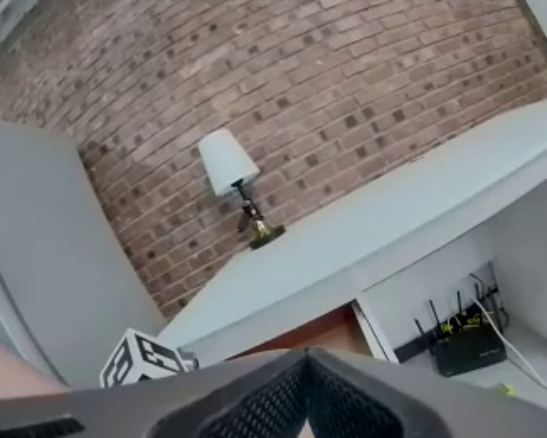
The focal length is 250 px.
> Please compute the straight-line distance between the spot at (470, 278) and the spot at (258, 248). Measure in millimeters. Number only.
834
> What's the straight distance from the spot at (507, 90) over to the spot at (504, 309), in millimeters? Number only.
980
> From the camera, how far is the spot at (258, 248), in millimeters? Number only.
816
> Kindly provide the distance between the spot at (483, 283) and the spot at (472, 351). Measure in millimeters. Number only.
284
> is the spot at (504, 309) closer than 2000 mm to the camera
Yes
